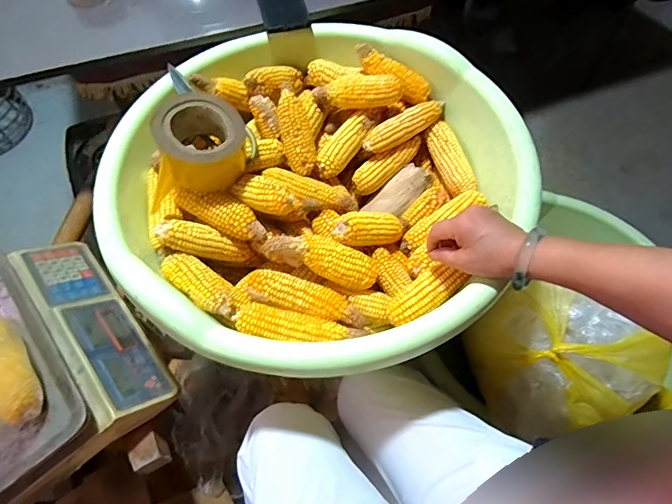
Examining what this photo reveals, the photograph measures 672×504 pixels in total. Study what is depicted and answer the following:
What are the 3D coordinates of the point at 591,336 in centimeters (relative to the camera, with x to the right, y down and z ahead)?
(39.4, 13.0, 63.4)

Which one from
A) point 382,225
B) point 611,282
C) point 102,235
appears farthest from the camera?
point 382,225

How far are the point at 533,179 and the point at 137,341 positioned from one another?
605mm

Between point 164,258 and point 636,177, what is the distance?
147.9 centimetres

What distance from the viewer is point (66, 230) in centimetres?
75.0

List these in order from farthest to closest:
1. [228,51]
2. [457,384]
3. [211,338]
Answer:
[457,384] > [228,51] > [211,338]

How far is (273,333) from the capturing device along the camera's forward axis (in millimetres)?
499

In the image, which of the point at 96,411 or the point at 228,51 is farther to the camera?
the point at 228,51

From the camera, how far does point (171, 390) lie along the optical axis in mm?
586

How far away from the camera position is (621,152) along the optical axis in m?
1.363

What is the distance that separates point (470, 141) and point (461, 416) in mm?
416

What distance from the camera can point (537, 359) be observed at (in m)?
0.620

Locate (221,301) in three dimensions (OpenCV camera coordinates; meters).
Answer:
(-0.141, 0.061, 0.508)

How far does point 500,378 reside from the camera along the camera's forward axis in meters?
0.675

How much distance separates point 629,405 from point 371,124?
57.5 cm

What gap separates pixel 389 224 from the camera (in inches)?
22.99

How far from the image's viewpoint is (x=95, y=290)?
0.644m

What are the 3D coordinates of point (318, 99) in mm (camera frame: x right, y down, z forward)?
(-27, -238, 644)

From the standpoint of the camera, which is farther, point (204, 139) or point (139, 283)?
point (204, 139)

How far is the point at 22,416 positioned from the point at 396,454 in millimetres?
436

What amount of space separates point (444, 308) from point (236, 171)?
0.329 meters

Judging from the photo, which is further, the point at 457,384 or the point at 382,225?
the point at 457,384

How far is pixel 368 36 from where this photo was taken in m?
0.682
